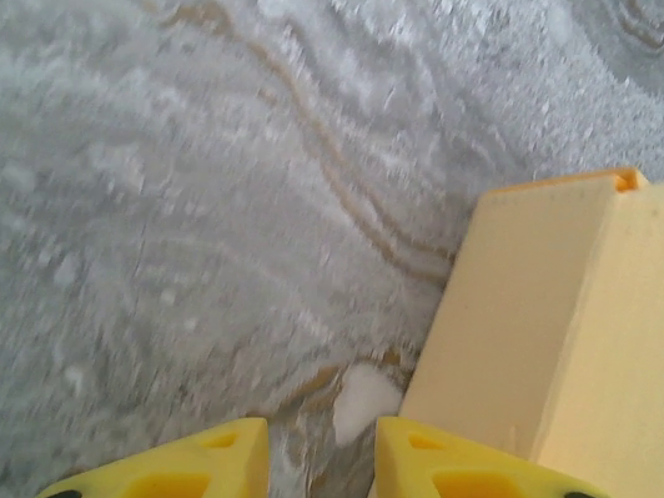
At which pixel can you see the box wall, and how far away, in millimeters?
(533, 310), 98 millimeters

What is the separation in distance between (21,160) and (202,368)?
0.162 feet

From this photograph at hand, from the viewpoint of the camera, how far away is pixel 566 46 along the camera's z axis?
155 mm

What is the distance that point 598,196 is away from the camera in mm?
96

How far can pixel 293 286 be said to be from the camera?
107mm

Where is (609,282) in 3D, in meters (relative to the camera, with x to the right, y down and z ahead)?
(0.051, 0.006, 0.090)

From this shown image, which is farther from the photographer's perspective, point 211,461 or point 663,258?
point 663,258

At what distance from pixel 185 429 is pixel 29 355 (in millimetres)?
32

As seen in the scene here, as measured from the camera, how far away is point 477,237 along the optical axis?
0.407 ft

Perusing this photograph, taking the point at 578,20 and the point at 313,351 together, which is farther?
the point at 578,20

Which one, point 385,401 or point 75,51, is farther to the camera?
point 385,401

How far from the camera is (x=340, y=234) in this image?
113 millimetres

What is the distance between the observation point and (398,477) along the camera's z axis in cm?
7.0

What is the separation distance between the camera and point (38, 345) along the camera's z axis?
0.265 feet

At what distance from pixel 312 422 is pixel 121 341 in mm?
46

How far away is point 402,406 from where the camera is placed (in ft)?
0.40

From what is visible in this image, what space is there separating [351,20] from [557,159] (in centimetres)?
8.1

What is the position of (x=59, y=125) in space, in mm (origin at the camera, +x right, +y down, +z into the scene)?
(-47, -21, 82)
